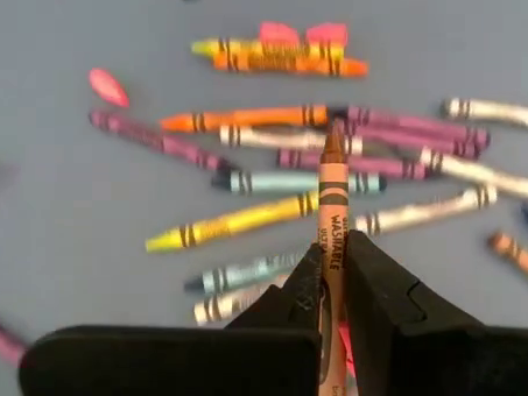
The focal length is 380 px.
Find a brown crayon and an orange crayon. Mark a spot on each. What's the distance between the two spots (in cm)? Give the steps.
Brown crayon: pixel (333, 168), depth: about 10.5 cm
Orange crayon: pixel (308, 114), depth: about 21.0 cm
Offset in the image plane: about 3.6 cm
Depth offset = 21.0 - 10.5 = 10.5 cm
Straight-line distance = sqrt(offset in the image plane^2 + depth offset^2) = sqrt(3.6^2 + 10.5^2) = 11.1 cm
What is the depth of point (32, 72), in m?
0.224
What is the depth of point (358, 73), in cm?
22.6
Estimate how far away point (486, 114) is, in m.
0.213
